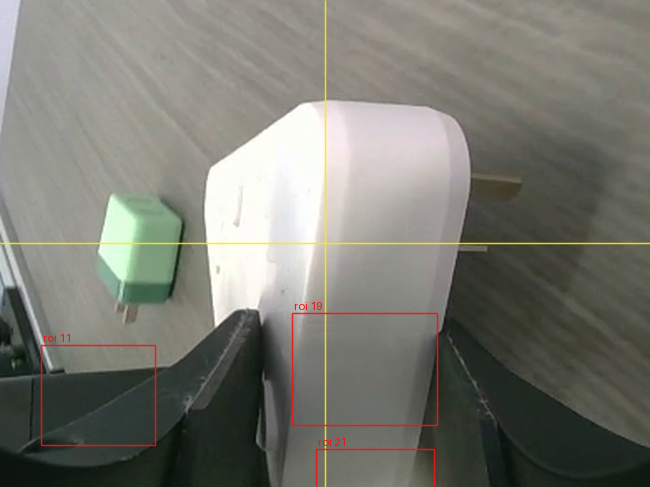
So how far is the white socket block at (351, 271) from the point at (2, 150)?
0.628 metres

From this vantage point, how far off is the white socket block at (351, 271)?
0.118 metres

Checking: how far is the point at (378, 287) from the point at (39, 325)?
0.469 metres

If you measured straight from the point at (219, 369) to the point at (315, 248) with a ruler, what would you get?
0.027 metres

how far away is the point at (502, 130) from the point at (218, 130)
0.158 metres

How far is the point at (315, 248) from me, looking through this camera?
0.116 metres

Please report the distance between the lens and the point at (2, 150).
0.651 metres

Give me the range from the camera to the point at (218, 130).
0.293 metres

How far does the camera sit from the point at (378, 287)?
0.121 metres

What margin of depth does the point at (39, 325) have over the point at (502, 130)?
0.357 metres

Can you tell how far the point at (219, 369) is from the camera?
0.106 metres

